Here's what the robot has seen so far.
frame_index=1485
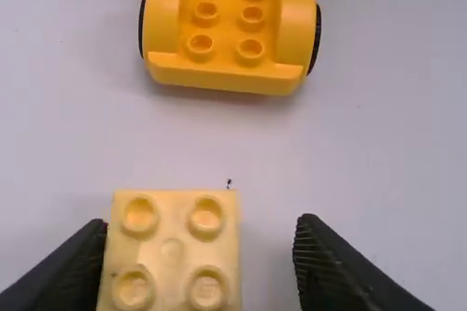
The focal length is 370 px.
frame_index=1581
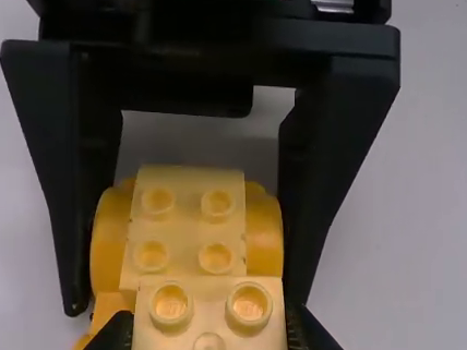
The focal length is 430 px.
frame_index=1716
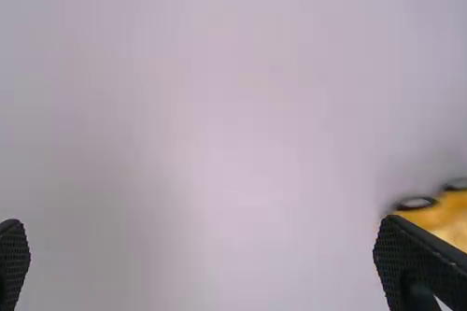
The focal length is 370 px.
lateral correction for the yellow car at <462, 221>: right
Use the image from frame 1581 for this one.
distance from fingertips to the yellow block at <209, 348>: 10 mm
